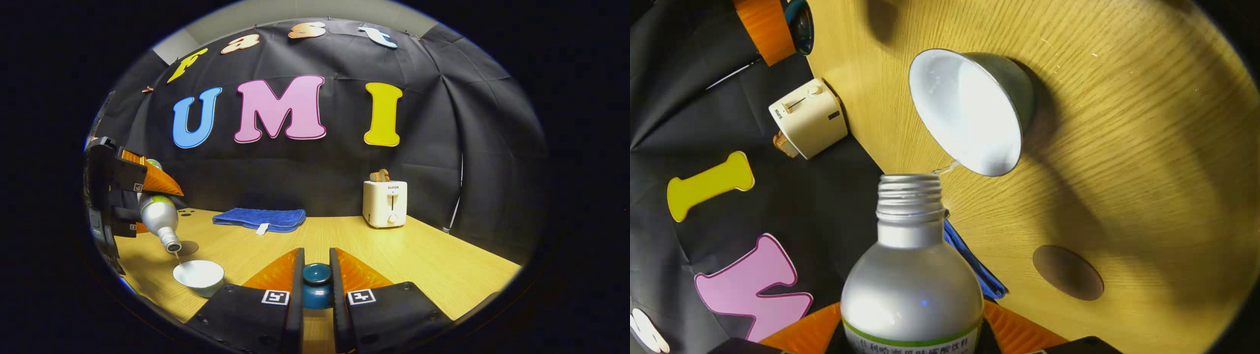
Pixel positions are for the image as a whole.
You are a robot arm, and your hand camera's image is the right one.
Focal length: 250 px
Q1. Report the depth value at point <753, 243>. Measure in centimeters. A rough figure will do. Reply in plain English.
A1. The z-distance from the camera to point <753, 243> is 30 centimeters.

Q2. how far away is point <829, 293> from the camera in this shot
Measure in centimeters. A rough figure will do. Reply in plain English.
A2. From where the picture was taken, point <829, 293> is about 30 centimeters away.

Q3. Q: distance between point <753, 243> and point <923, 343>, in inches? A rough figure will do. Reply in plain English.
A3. The straight-line distance between point <753, 243> and point <923, 343> is 16 inches.

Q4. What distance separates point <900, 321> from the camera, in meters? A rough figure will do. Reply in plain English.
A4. The camera is separated from point <900, 321> by 0.07 meters.

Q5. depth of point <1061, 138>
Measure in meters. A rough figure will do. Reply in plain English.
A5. The distance from the camera to point <1061, 138> is 0.11 meters.

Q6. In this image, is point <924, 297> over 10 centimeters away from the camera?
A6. Nope.

